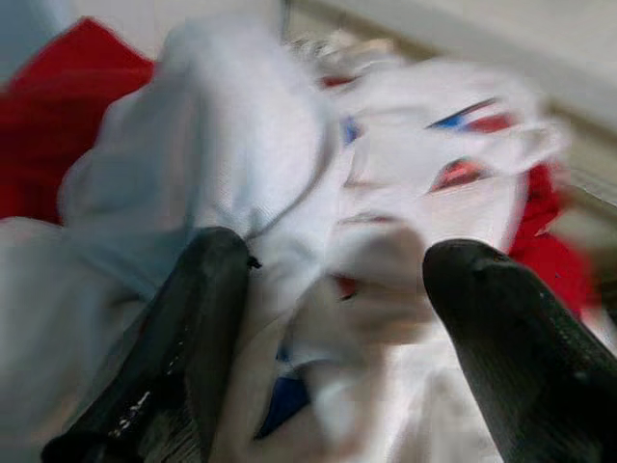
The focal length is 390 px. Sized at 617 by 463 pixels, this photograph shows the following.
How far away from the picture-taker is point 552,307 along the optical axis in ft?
0.215

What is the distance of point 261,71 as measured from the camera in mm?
101

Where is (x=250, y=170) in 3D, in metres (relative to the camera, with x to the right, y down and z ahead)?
(-0.013, -0.014, 0.096)

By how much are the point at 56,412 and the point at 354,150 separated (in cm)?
10.0

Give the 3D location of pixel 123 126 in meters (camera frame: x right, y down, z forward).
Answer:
(-0.054, -0.030, 0.118)

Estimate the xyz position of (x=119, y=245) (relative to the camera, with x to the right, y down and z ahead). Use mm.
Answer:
(-50, 5, 106)

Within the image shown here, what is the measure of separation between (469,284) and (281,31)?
39.2 cm

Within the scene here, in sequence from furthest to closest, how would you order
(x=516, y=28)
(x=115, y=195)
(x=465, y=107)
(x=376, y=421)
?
(x=516, y=28)
(x=465, y=107)
(x=115, y=195)
(x=376, y=421)

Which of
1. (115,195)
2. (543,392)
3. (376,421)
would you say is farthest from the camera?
(115,195)

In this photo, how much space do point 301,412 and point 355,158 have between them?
67 millimetres

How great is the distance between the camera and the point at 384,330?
0.100 metres

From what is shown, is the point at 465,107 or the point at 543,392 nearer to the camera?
the point at 543,392

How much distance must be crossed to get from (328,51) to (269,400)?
0.269 meters

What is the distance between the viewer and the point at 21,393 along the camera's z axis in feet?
0.307

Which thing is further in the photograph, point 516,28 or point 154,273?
point 516,28

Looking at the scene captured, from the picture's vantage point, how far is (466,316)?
8.1cm

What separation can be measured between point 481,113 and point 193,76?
104 mm

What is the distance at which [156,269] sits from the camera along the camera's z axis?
0.340ft

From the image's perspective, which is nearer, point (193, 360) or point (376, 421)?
point (193, 360)

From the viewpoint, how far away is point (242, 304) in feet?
0.307

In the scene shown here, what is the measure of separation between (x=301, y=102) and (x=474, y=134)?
0.226 ft

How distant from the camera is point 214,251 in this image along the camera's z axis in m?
0.087

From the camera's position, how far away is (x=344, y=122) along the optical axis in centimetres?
10.4
